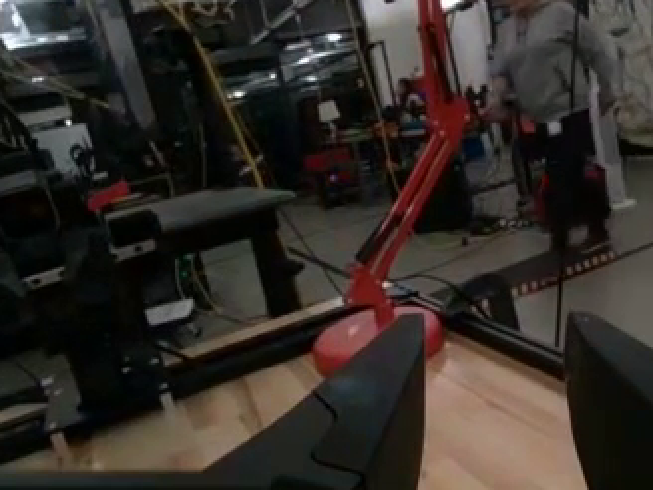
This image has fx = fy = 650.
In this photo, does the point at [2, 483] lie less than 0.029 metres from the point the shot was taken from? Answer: No
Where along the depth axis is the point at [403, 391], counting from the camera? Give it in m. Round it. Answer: 0.08
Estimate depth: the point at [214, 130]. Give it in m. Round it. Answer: 1.50
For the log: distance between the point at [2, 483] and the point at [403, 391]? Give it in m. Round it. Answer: 0.05
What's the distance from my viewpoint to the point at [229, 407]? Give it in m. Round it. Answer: 0.69
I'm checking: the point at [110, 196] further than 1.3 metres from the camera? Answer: No
